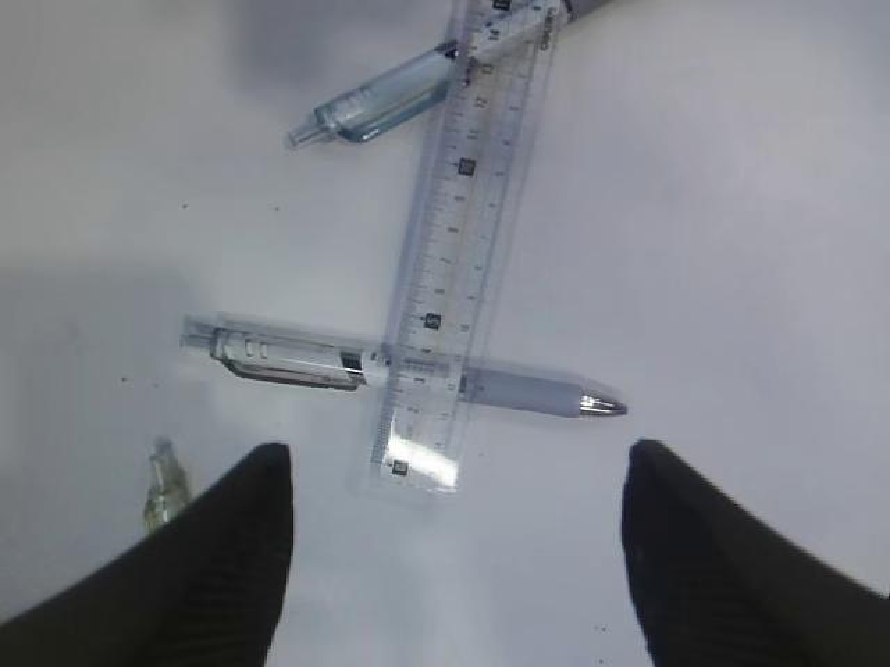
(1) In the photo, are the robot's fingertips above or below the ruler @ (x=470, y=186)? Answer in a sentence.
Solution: In the photo, the robot's fingertips are below the ruler @ (x=470, y=186).
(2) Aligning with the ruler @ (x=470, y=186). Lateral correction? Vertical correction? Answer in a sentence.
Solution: Depth aside, aligning with the ruler @ (x=470, y=186) needs a move of 0.2 in right and 1.3 in up.
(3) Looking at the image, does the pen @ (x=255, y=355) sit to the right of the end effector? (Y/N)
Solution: N.
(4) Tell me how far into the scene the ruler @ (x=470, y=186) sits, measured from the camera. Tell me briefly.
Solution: The ruler @ (x=470, y=186) is at a depth of 8.4 in.
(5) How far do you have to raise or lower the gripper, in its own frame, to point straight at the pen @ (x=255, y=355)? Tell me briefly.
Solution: Move 0.8 in down.
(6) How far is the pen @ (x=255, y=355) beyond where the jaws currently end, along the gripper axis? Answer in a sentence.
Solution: The approach-axis offset between the TCP and the pen @ (x=255, y=355) is 4.0 in.
